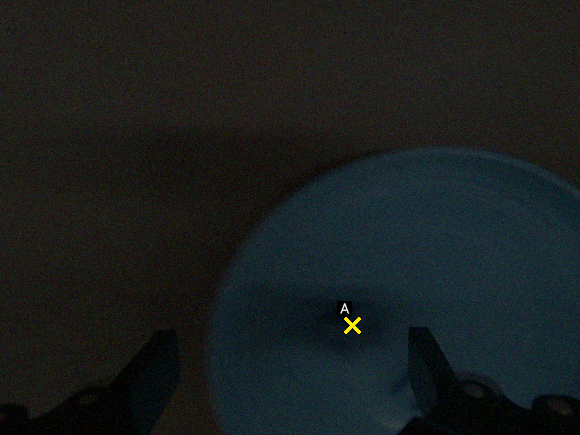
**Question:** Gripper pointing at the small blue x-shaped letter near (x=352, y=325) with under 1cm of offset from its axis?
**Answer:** No.

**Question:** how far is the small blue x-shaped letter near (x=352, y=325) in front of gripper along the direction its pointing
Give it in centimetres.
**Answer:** 2.6cm forward.

